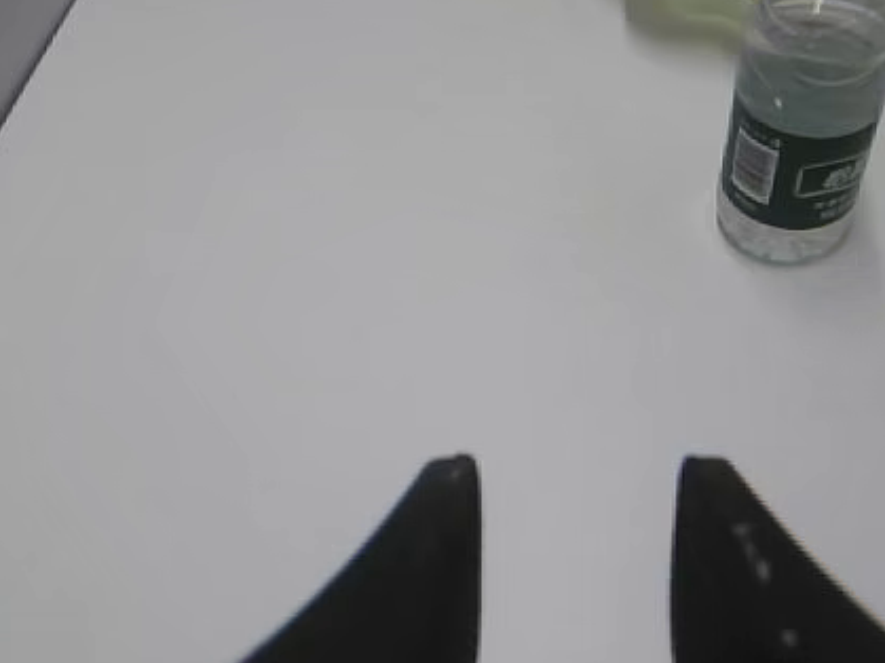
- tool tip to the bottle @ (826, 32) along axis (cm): 27.5
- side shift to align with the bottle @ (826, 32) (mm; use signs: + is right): +93
